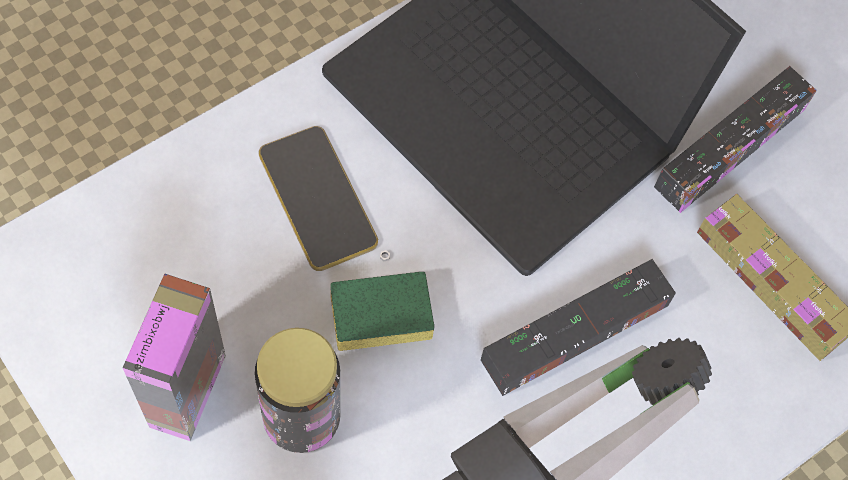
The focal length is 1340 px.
[INFO] the gear @ [671, 369] depth from viewpoint (m): 0.98
[INFO] the phone @ [318, 198] depth (m): 1.38
[INFO] camera-to-laptop @ [536, 103] distance (m): 1.44
[INFO] the sponge @ [381, 311] depth (from camera) (m): 1.31
[INFO] range to point [703, 163] (m): 1.39
